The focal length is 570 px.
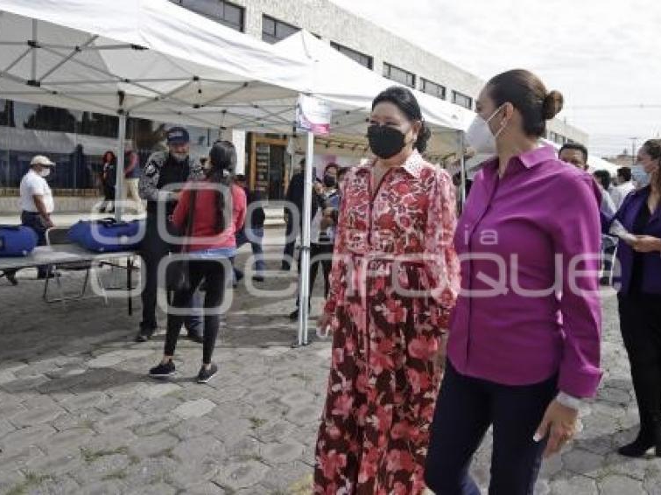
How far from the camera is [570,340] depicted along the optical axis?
5.70 ft

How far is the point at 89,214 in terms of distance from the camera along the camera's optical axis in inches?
590

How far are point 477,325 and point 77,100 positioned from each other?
7.06m

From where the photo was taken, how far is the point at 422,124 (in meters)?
2.77

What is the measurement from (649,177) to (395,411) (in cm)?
224

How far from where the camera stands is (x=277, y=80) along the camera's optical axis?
16.7ft

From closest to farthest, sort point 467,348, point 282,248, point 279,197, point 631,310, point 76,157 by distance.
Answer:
point 467,348
point 631,310
point 282,248
point 76,157
point 279,197

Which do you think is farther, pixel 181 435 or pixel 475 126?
pixel 181 435

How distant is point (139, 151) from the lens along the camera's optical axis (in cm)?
1580

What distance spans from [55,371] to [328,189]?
11.8 ft

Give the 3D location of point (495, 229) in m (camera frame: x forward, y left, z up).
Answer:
(1.86, -0.55, 0.06)

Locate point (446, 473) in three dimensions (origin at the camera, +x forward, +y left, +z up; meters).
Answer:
(2.00, -0.41, -0.80)

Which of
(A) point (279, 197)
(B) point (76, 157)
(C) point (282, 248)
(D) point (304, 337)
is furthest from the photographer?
(A) point (279, 197)

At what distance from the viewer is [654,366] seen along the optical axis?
3350 millimetres

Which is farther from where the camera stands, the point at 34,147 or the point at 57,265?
the point at 34,147

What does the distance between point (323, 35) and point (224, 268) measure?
1841 centimetres

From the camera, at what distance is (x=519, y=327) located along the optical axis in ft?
6.04

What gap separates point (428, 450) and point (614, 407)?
285 centimetres

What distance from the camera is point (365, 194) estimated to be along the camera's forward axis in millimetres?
2588

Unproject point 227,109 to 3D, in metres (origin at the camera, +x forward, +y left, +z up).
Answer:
(8.46, 1.54, 2.06)

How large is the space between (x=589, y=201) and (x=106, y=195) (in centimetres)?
1223

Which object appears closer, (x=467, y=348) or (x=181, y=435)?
(x=467, y=348)

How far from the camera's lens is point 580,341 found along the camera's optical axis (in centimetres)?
172
